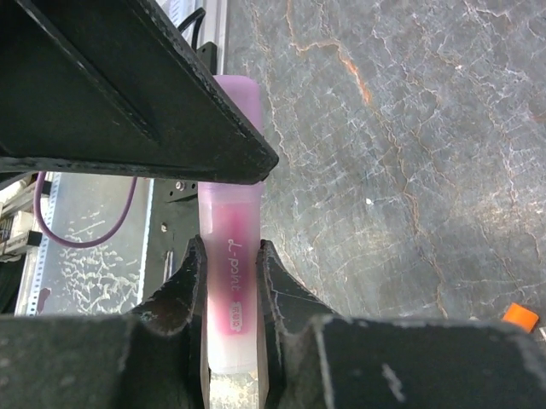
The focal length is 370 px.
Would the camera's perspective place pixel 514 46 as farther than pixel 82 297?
No

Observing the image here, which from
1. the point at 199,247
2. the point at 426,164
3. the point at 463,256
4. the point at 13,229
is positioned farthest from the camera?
the point at 13,229

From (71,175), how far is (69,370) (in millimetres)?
733

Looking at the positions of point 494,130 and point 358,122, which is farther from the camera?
point 358,122

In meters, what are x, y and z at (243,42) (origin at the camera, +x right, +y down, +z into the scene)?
(-0.034, -0.185, 0.418)

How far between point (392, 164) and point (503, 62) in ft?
0.291

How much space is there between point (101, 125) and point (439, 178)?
8.44 inches

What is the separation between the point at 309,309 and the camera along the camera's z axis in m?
0.081

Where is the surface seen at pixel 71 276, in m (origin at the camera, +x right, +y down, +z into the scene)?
(-0.322, 0.115, 0.561)

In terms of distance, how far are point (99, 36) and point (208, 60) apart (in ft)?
1.193

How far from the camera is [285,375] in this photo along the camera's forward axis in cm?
5.4

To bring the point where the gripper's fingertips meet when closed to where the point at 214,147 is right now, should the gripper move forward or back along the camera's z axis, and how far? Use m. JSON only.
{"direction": "back", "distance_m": 0.039}

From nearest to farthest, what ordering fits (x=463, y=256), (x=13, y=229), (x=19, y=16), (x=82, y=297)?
(x=19, y=16) → (x=463, y=256) → (x=82, y=297) → (x=13, y=229)

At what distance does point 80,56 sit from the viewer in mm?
91

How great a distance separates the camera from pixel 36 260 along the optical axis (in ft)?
2.225

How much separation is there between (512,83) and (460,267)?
11.6 cm

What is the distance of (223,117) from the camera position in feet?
0.355

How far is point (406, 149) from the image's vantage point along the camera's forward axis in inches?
10.49

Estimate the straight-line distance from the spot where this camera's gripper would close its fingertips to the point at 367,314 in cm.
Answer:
14.4

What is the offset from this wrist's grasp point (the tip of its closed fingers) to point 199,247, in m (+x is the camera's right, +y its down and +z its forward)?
(-0.011, -0.002, -0.020)

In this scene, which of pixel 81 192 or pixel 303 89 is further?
pixel 81 192

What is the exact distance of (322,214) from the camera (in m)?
0.297

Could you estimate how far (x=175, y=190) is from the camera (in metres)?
0.418

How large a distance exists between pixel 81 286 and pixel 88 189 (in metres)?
0.164

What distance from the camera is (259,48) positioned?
398 millimetres

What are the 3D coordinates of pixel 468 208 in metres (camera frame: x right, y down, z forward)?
(0.117, 0.002, 0.233)

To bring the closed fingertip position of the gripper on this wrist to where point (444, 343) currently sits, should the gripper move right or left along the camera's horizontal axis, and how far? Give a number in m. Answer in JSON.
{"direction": "right", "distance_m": 0.030}
